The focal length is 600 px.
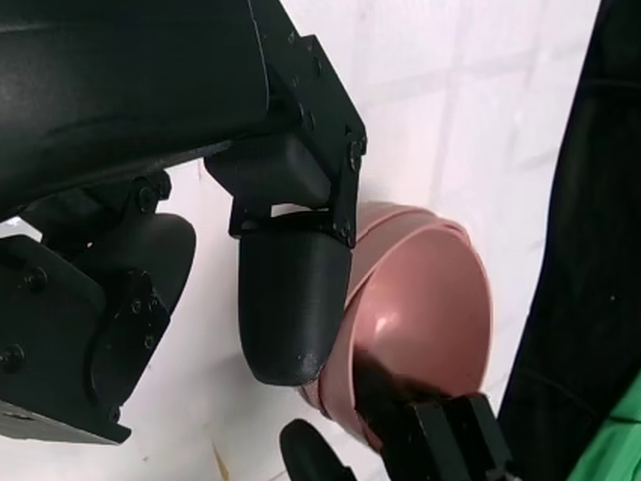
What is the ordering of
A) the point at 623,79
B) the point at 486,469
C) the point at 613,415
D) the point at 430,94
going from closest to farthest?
the point at 486,469, the point at 430,94, the point at 623,79, the point at 613,415

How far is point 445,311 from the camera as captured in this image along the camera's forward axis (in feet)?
1.218

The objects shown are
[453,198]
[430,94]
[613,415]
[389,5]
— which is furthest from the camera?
[613,415]

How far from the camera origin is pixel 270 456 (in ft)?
1.358

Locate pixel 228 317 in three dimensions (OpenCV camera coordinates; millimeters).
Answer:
(-51, 43, 327)

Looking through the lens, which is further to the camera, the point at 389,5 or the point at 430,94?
the point at 430,94

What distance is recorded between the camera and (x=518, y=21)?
41.2 centimetres

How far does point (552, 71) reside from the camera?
0.473 metres

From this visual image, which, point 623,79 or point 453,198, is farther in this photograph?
point 623,79

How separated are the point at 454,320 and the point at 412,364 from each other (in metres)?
0.039

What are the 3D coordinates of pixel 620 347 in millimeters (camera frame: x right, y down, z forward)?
(451, 163, 921)

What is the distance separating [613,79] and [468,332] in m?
0.592

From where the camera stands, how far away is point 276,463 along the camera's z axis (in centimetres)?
42.4

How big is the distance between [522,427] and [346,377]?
917mm

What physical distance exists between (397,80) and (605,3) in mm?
579

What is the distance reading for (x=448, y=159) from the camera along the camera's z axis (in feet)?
1.379

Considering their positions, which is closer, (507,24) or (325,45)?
(325,45)

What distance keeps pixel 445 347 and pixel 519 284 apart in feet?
0.860

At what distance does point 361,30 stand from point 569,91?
26.4cm

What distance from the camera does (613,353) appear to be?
0.933 meters

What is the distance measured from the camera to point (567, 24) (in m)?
0.460

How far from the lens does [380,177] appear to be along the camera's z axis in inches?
14.76

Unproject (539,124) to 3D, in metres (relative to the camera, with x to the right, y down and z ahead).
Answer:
(0.173, -0.092, 0.493)
